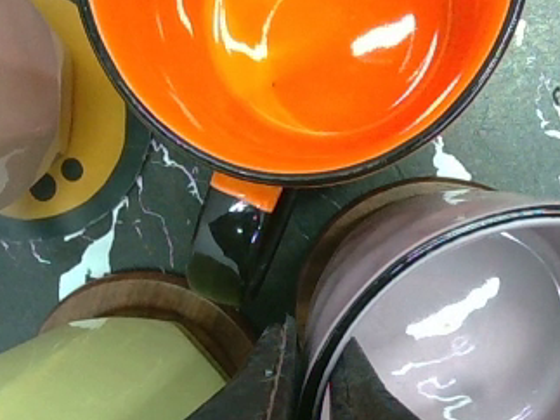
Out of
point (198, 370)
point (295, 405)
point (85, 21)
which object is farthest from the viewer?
point (198, 370)

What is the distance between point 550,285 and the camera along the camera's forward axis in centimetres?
17.5

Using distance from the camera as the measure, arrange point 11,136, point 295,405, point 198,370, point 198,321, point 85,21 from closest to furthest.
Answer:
point 295,405, point 85,21, point 11,136, point 198,370, point 198,321

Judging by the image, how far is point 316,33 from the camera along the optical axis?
21.1cm

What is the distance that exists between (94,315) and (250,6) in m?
0.112

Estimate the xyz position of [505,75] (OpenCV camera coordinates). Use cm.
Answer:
(7.0, -4.1, 21.0)

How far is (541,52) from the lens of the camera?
0.207 metres

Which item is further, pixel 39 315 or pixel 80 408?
pixel 39 315

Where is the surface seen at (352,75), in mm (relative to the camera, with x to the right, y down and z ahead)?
(22, -41, 210)

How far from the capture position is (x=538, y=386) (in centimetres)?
17.5

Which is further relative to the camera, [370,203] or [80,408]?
[370,203]

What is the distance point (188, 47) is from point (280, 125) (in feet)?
0.132

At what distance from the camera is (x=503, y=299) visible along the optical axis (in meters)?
0.178

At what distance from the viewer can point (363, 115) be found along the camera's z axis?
8.27 inches

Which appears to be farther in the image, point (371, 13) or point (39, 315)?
point (39, 315)

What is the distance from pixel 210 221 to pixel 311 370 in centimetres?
5.1

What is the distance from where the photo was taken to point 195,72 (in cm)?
18.1

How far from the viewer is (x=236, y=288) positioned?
155mm

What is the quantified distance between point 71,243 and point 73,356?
0.081 metres

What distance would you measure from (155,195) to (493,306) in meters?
0.116

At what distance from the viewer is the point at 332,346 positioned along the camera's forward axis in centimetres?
11.4

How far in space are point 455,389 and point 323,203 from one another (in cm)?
7.3

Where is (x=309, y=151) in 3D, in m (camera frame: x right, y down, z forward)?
(0.007, -0.013, 0.154)
